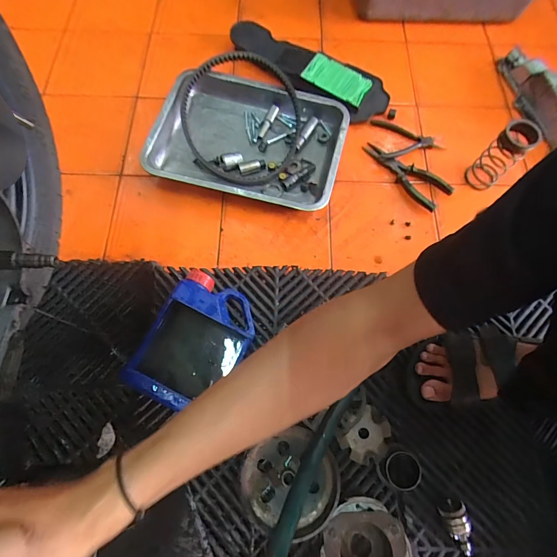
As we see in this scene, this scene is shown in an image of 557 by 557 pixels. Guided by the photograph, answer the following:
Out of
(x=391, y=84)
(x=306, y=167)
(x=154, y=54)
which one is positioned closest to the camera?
(x=306, y=167)

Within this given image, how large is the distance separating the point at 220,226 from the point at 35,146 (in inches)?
11.14

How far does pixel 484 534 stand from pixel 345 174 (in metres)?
0.59

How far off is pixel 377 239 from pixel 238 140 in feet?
1.07

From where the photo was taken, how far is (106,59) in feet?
2.51

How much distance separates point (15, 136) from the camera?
438mm

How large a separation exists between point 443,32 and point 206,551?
1057mm

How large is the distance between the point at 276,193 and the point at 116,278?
321 mm

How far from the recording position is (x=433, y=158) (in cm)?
67.4

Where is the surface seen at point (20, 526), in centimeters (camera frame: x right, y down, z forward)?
(-16.6, 15.9, 21.8)

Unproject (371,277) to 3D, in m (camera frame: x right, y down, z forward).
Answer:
(0.160, -0.001, 0.582)

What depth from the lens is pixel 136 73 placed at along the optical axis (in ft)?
2.61

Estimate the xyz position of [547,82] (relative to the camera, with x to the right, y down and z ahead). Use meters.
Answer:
(0.538, -0.391, 0.678)

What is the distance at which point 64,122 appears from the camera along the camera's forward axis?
26.57 inches

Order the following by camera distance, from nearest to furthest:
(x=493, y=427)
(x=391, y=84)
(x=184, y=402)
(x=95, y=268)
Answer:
(x=184, y=402) < (x=493, y=427) < (x=95, y=268) < (x=391, y=84)

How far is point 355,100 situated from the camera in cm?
68.5

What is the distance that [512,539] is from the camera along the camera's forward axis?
0.46 metres

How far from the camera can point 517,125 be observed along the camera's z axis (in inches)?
21.78

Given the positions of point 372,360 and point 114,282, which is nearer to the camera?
point 372,360

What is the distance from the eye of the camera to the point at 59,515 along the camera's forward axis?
23.0cm

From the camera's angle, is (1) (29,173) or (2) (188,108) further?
(2) (188,108)

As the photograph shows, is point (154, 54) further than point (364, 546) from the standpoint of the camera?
Yes

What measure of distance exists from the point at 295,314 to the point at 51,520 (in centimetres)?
39.6
